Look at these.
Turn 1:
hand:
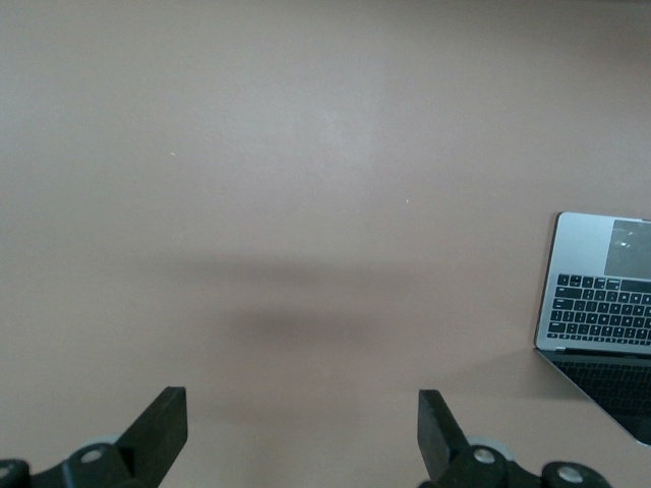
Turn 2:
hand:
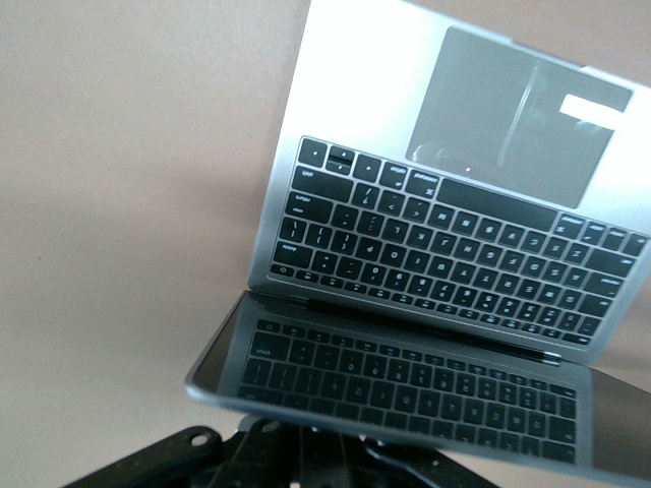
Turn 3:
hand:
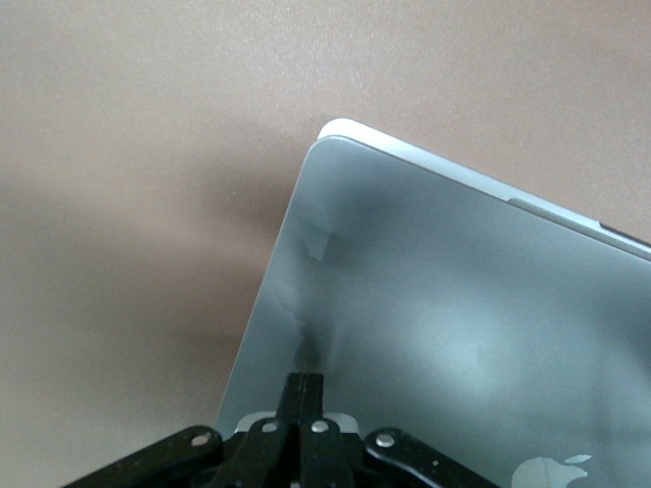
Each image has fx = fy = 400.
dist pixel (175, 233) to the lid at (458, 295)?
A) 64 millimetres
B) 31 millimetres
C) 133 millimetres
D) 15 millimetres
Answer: C)
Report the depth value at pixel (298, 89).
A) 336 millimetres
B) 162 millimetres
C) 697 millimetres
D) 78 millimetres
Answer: B)
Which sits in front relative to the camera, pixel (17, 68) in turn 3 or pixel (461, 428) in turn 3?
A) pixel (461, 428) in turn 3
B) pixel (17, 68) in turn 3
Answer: B)
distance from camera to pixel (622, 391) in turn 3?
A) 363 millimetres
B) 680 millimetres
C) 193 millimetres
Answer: C)
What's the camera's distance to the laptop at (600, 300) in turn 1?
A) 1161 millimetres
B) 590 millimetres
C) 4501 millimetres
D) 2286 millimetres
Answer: B)
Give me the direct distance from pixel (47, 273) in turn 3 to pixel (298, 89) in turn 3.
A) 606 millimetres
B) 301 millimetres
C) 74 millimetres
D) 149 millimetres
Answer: D)
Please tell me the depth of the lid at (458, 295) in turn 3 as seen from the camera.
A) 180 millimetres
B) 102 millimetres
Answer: A)
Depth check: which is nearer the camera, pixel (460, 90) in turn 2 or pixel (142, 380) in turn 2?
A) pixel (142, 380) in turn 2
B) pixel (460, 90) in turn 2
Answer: B)
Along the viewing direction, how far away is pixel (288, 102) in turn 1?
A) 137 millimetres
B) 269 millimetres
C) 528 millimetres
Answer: C)
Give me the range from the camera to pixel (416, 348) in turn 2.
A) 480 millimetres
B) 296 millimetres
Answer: B)
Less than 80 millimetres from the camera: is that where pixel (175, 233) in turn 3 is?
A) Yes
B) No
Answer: B)
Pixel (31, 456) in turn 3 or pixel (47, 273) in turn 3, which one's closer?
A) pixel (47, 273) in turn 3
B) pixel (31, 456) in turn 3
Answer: A)
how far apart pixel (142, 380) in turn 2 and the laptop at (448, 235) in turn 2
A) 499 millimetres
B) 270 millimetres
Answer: B)
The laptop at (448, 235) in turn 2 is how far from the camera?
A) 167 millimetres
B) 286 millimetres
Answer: B)
